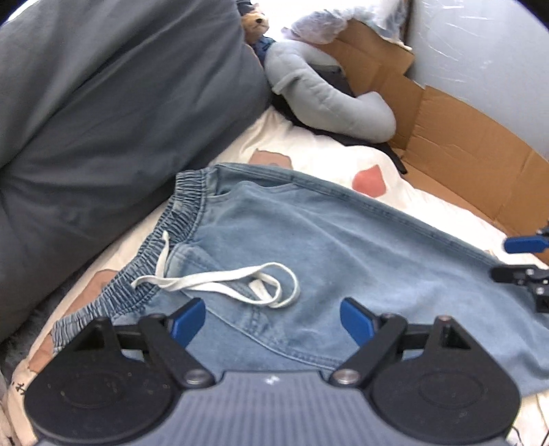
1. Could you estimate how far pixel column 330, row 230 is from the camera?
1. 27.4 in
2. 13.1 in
2
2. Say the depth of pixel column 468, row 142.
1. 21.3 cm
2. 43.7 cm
2
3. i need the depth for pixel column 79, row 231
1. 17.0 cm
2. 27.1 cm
2
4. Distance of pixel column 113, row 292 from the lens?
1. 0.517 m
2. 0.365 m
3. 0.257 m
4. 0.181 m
3
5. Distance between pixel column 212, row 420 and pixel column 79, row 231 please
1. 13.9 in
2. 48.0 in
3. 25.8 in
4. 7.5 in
1
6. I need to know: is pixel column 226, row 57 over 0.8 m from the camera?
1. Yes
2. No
2
